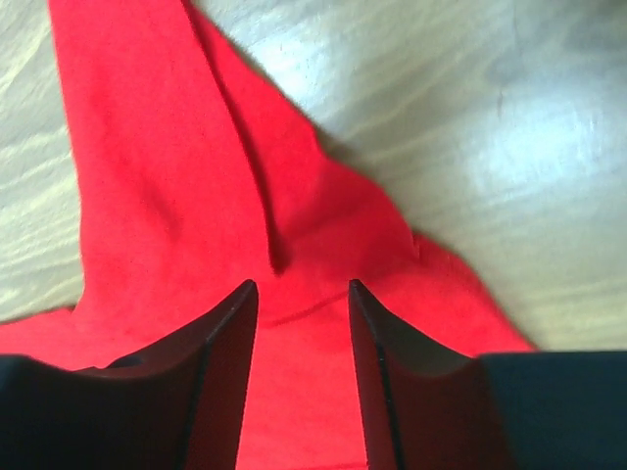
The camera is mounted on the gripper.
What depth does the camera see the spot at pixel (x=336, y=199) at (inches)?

I'd say 6.0 in.

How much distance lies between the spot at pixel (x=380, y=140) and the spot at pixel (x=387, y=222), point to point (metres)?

Around 0.033 m, point to point.

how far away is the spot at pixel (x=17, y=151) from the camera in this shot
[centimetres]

It's about 18.0 cm away.

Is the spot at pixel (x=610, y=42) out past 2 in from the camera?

Yes.

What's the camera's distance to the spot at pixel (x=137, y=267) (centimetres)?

Depth: 19.9 cm.

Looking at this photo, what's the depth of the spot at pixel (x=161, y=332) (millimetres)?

It's about 221 mm away.

